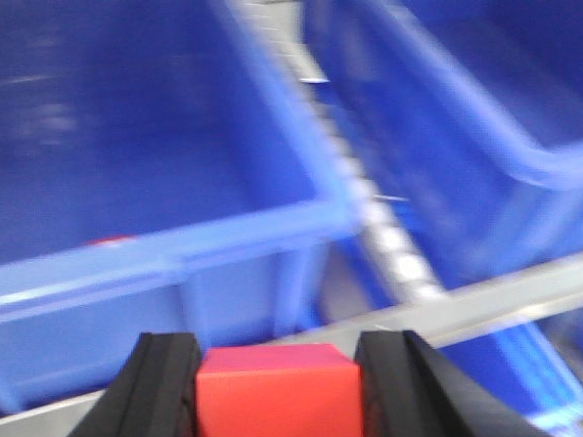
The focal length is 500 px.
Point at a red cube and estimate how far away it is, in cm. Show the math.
Pixel: (280, 409)
Endpoints: (198, 421), (362, 417)
Apparent span = sqrt((362 - 198)^2 + (421 - 417)^2) = 164 px
True span: about 3.2 cm
Depth = focal length * true span / apparent span = 500 * 3.2 / 164 = 9.8 cm
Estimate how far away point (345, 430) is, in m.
0.101
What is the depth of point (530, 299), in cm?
49.4
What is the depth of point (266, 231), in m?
0.288
